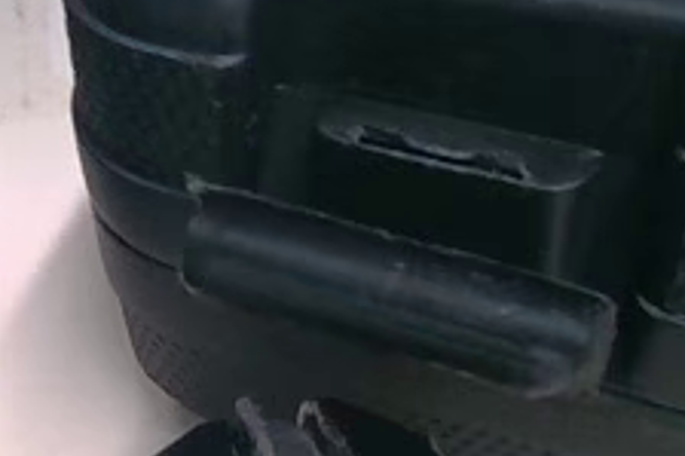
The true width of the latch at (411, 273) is 0.017 meters.
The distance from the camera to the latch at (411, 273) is 0.086 meters.
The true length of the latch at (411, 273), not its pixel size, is 0.033 meters.
